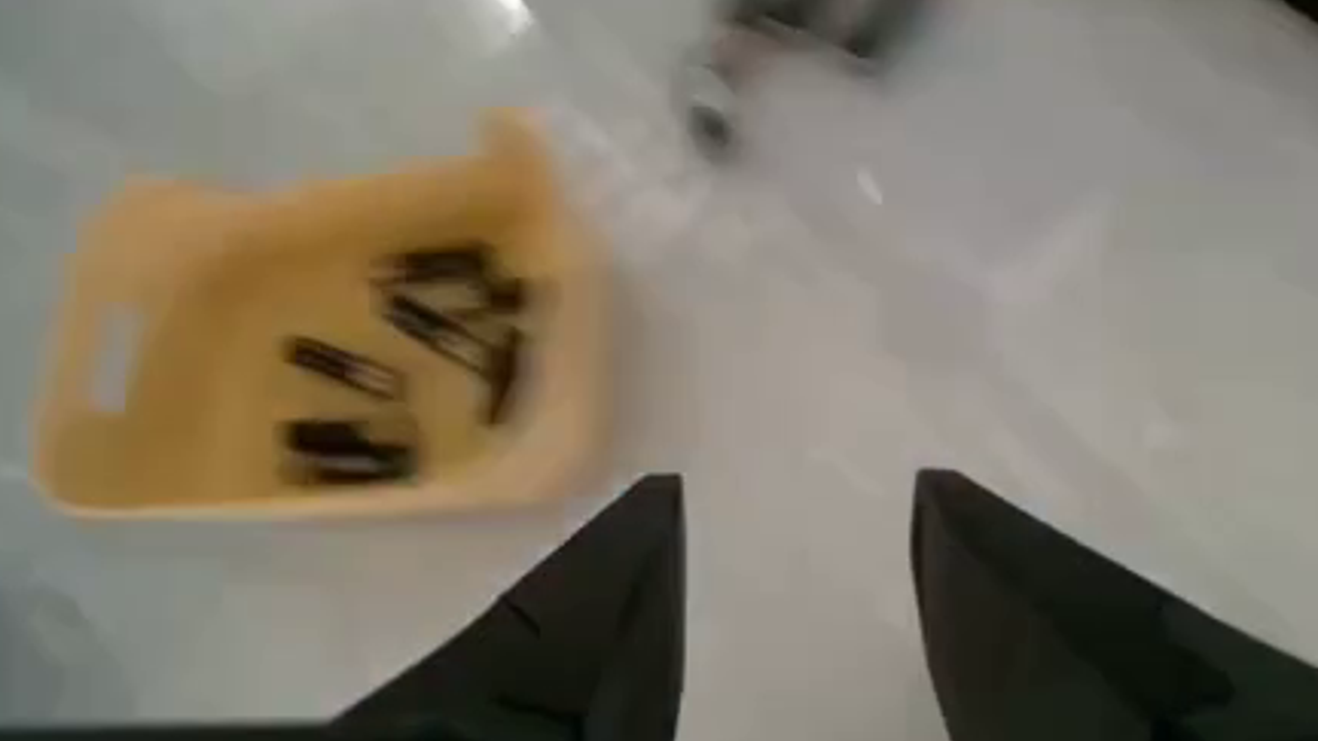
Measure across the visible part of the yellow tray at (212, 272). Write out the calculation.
Actual size ≈ 15.5 cm
Opposite edges: (52, 344), (602, 301)
Apparent size = √((602 − 52)² + (344 − 301)²) = 552 px
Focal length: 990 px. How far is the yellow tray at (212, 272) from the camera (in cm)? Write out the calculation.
Distance = focal length × actual size / apparent size = 990 × 15.5 / 552 = 27.8 cm
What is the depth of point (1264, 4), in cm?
27.0
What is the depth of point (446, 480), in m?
0.287
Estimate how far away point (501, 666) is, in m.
0.065
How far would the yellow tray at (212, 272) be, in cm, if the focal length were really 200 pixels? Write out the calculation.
Distance = focal length × actual size / apparent size = 200 × 15.5 / 552 = 5.6 cm
